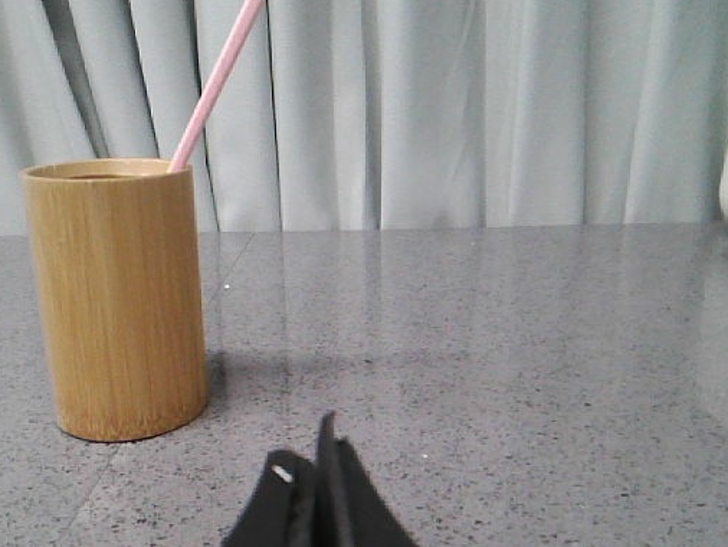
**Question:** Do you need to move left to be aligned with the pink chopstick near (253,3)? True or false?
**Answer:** True.

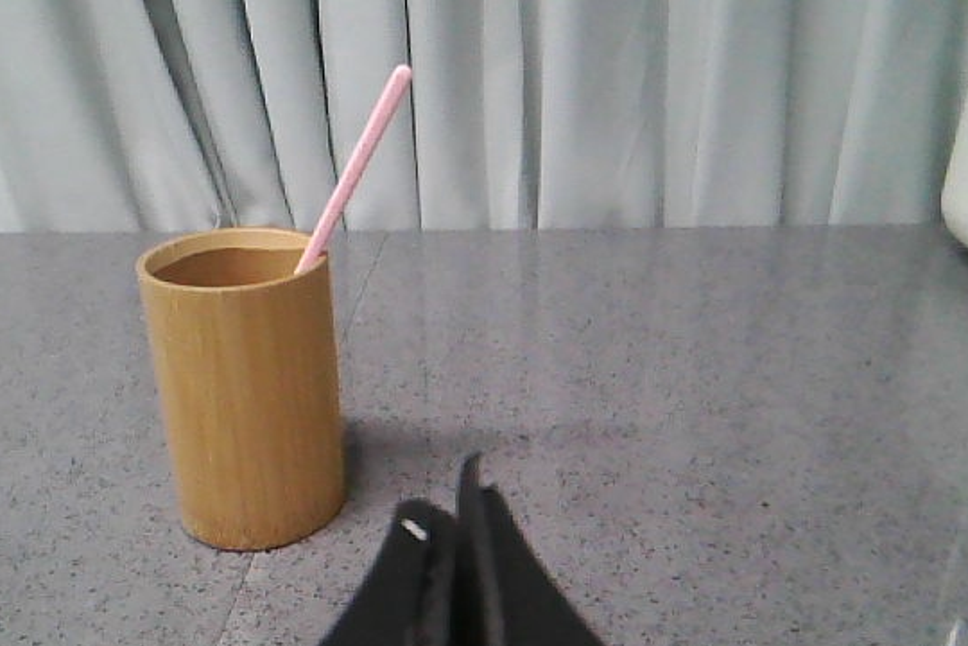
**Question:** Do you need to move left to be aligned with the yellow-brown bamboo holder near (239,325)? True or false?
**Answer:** True.

